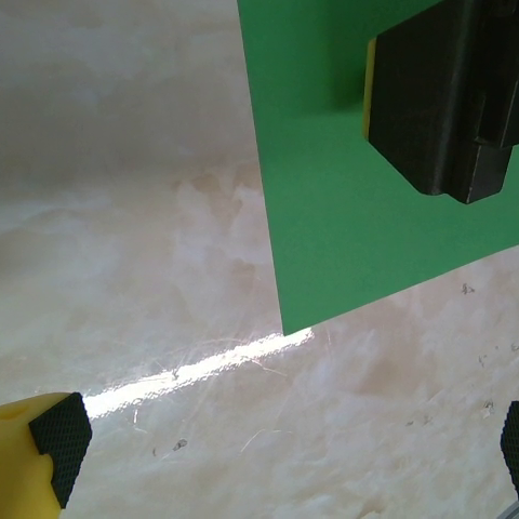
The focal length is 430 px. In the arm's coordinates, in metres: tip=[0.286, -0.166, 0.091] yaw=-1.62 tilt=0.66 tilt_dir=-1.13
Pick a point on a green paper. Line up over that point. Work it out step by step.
Green paper: at (356, 237)
Spot straight below the gripper: (175, 326)
Gap right in the picture ≈ 0.085 m
Gap up in the picture ≈ 0.029 m
Picture right, in the arm's axes = (cos(yaw), sin(yaw)) = (cos(-1.62), sin(-1.62)) = (-0.049, -0.999)
Picture up, in the arm's axes = (-sin(yaw), cos(yaw)) = (0.999, -0.049)
Move = gap right × picture right + gap up × picture up = 0.085 × (-0.049, -0.999) + 0.029 × (0.999, -0.049) = (0.025, -0.086) m
Goal = tip + move = (0.286, -0.166) + (0.025, -0.086) = (0.311, -0.252) m
Length of the move = √(0.025² + (-0.086)²) = 0.090 m
Lined up to begin with (within 0.02 m)? 0.090 ≥ 0.02, so no
